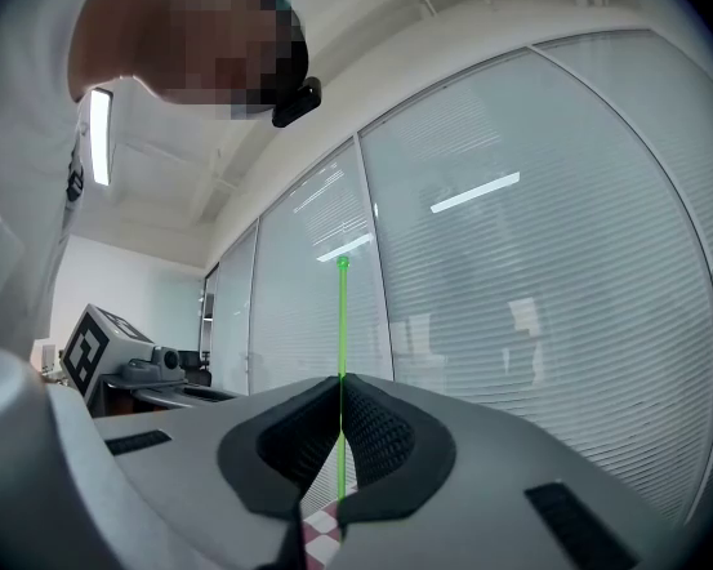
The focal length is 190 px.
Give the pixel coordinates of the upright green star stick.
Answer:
(343, 341)

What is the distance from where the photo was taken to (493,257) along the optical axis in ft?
1.57

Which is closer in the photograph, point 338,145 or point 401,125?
point 401,125

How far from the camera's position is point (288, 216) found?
1189 mm

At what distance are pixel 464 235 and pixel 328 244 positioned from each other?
0.58 meters

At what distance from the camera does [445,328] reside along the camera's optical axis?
52.7 cm

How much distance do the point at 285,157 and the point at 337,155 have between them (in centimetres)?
76.3

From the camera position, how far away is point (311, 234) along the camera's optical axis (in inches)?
38.69

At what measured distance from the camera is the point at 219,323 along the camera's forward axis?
1639 millimetres

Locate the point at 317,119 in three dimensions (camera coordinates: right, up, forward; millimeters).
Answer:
(-307, 1370, 1285)

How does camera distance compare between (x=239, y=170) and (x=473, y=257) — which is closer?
(x=473, y=257)

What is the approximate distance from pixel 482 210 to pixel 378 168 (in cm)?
51.4

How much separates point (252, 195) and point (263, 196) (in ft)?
1.25

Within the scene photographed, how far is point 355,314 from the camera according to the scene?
2.344 feet

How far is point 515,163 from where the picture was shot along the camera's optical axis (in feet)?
1.48

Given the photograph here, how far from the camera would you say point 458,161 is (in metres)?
0.58

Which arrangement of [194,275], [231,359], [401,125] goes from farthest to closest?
[194,275] → [231,359] → [401,125]

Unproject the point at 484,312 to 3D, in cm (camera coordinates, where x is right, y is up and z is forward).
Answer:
(34.1, -7.6, 47.0)
